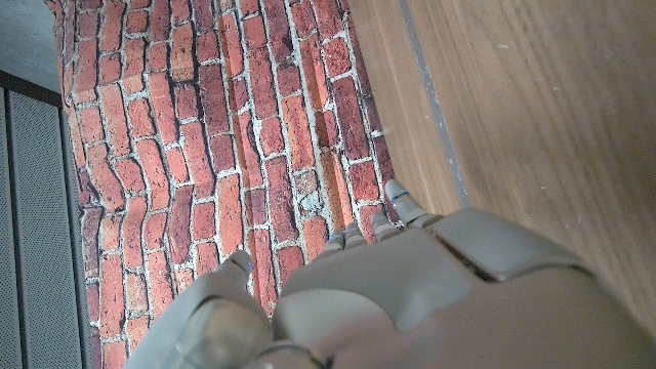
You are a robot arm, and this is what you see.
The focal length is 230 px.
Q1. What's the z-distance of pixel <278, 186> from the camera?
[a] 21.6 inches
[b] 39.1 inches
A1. a

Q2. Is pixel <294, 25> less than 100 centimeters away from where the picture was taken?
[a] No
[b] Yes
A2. b

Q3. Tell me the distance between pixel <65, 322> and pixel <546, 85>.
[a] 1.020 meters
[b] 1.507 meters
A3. b

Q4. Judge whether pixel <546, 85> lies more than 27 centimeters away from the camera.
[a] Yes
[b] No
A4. b

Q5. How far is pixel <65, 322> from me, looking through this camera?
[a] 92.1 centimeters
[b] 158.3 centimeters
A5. a

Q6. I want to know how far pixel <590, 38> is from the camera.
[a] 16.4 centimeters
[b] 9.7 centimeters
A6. b

